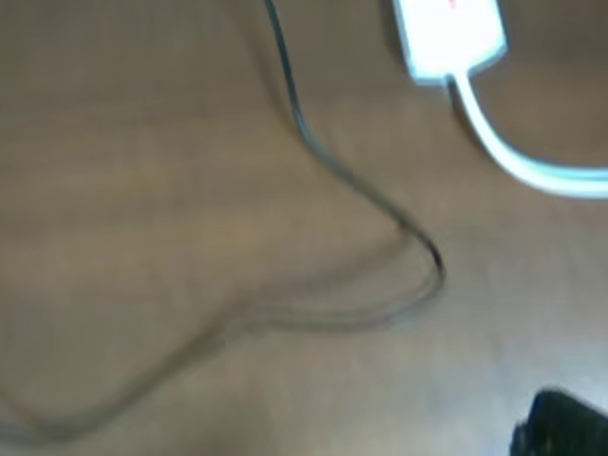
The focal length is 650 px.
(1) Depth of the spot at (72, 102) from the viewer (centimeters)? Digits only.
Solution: 46.6
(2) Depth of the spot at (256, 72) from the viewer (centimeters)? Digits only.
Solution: 47.3
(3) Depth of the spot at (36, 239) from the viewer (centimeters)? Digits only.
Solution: 45.1
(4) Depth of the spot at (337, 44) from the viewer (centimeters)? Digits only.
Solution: 47.7
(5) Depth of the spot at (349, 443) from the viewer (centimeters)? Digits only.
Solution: 43.7
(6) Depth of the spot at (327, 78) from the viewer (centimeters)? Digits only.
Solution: 47.3
